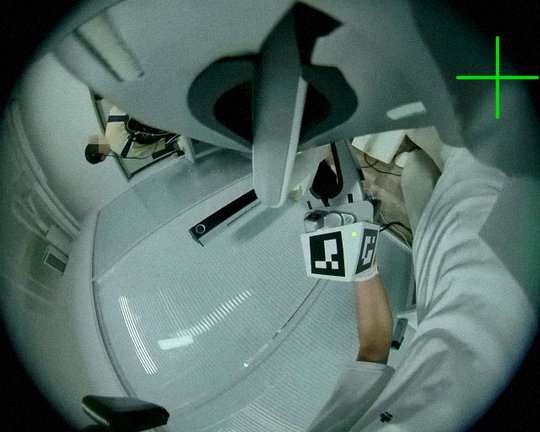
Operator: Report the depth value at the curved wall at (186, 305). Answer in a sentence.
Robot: Relative to the camera, the curved wall at (186, 305) sits at a depth of 60.2 cm.
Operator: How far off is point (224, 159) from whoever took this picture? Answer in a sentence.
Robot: Point (224, 159) appears at a camera distance of 176.2 cm.
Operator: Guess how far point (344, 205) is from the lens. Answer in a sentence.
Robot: Relative to the camera, point (344, 205) sits at a depth of 15.3 cm.
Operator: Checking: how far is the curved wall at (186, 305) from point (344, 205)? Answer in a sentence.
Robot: The Euclidean distance from the curved wall at (186, 305) to point (344, 205) measures 94.7 cm.
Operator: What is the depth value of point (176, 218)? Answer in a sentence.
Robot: Along the camera's viewing axis, point (176, 218) is 99.9 cm out.
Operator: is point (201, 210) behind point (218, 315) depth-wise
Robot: yep
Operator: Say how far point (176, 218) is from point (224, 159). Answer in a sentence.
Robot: A straight line from point (176, 218) to point (224, 159) would be 116.3 cm long.
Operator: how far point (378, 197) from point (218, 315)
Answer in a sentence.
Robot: Measured point to point, point (378, 197) and point (218, 315) are 152.9 cm apart.
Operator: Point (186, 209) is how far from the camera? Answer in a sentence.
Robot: The estimated depth of point (186, 209) from the camera is 106.5 cm.
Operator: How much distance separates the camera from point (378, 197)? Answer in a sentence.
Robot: The photo places point (378, 197) at a depth of 96.4 cm.
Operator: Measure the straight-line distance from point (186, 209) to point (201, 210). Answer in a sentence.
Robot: In the real scene, point (186, 209) and point (201, 210) are separated by 14.7 cm, point to point.
